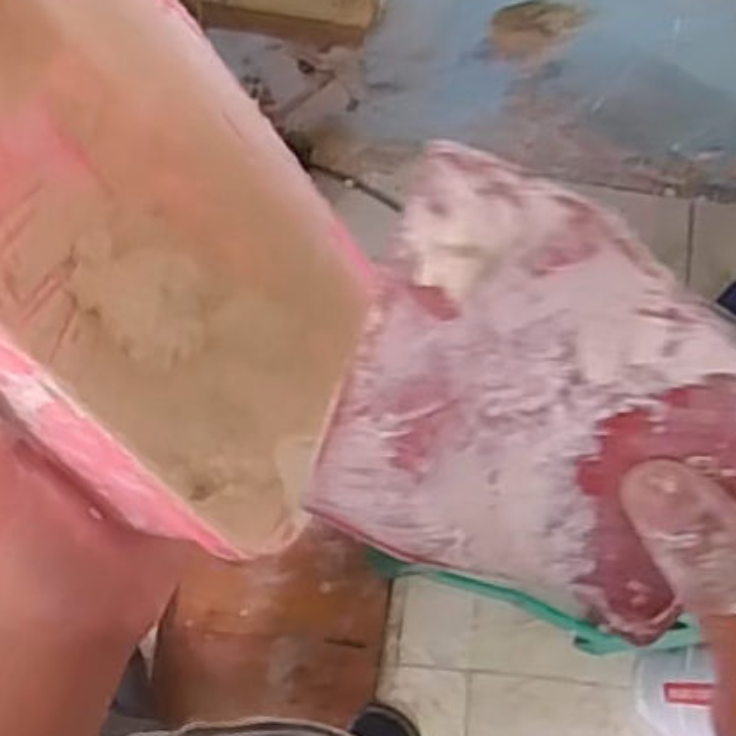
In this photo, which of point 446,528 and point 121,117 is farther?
point 121,117

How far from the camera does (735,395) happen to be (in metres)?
0.226

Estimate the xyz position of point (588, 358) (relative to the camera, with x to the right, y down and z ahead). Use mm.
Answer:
(49, -2, 234)

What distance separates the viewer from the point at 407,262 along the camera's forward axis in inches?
9.20

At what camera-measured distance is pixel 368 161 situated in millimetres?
1593

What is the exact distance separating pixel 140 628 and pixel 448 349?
6.82 inches

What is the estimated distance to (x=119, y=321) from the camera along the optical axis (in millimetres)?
335

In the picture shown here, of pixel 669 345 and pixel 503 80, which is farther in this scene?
pixel 503 80

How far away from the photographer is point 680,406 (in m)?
0.233

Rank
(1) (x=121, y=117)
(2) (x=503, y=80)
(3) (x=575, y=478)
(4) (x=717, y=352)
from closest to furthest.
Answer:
1. (4) (x=717, y=352)
2. (3) (x=575, y=478)
3. (1) (x=121, y=117)
4. (2) (x=503, y=80)

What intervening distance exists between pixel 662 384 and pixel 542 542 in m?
0.061

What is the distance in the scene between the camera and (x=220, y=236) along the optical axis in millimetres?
354

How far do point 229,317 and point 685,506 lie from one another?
179mm

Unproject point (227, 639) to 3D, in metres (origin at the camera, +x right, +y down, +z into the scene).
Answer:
(-0.200, 0.386, 1.393)

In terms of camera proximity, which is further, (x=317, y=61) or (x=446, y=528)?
(x=317, y=61)

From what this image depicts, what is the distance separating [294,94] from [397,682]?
33.97 inches

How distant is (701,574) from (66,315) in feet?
0.711

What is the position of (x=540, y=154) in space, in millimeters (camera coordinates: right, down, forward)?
(259, -323, 1606)

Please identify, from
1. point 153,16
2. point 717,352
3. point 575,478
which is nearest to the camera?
point 717,352

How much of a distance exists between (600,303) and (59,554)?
0.184 m

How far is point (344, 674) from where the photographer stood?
4.718ft

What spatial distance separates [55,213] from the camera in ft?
1.112

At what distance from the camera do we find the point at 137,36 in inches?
11.88
